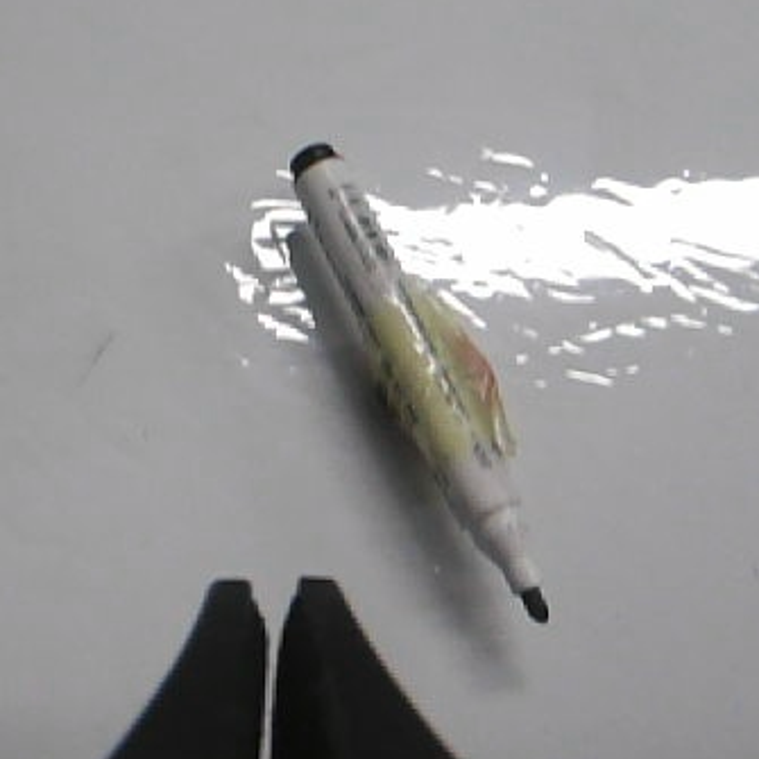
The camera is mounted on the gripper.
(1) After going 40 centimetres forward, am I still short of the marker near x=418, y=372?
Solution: No
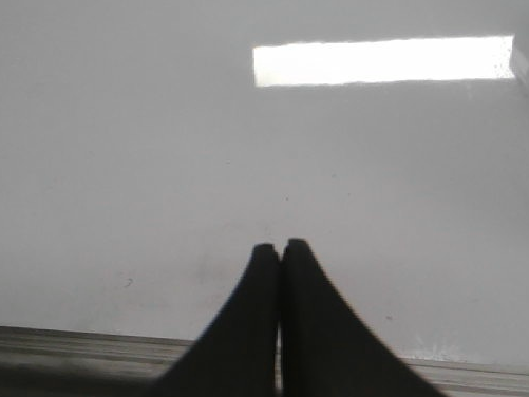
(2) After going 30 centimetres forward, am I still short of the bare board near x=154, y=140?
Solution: No
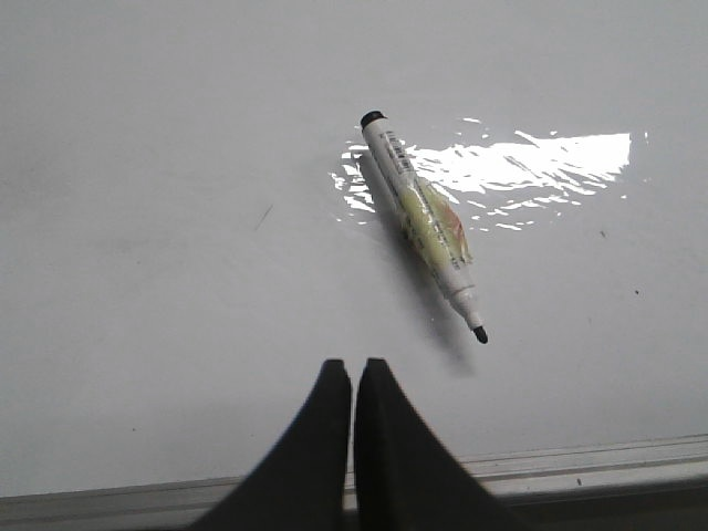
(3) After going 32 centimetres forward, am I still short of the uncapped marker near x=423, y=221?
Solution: No
